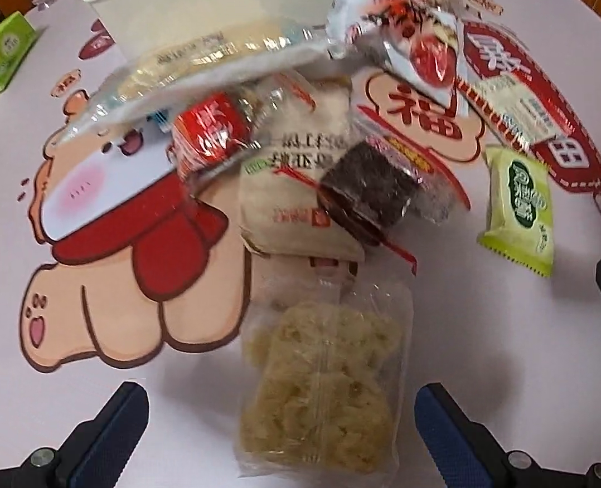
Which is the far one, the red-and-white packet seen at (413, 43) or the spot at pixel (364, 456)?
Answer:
red-and-white packet seen at (413, 43)
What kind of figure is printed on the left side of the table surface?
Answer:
A cartoon dog
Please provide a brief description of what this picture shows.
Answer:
Several individually wrapped food items lie on a pale, decorated tabletop, with two dark gripper fingers visible at the lower edge.
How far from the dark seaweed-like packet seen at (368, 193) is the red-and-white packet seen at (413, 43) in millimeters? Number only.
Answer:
121
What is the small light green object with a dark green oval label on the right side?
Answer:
It is a small sealed packet with Chinese characters on its label.
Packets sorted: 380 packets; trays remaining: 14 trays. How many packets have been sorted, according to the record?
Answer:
380 packets
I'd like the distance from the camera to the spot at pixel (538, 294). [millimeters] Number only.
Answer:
154
